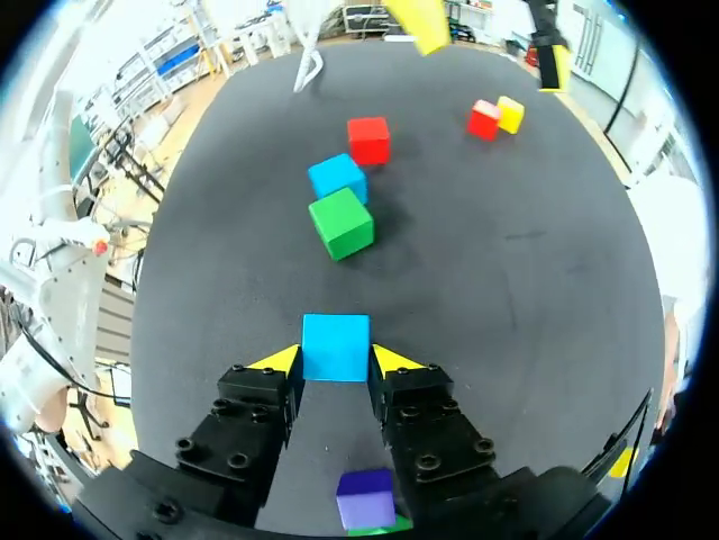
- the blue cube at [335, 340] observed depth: 9.9 cm.
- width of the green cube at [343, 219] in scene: 3.1 cm.
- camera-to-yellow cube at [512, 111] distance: 17.1 cm.
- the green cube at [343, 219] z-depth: 13.7 cm.
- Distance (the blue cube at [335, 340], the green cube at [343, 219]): 7.0 cm.
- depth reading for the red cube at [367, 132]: 16.6 cm.
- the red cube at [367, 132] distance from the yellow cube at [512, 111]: 17.8 cm.
